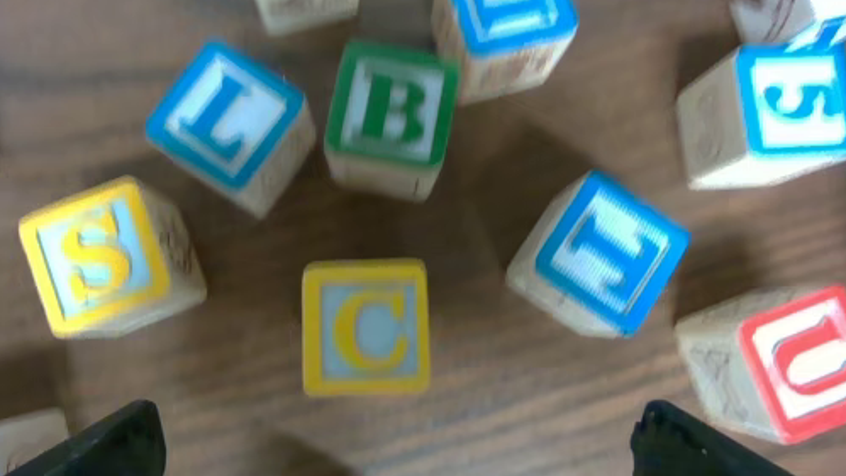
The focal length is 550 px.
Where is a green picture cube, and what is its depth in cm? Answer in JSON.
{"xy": [392, 110], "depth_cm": 13.8}
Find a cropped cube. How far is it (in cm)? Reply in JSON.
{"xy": [602, 249], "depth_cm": 13.4}
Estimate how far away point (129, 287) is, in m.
0.130
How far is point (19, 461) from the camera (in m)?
0.129
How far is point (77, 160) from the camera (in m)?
0.164
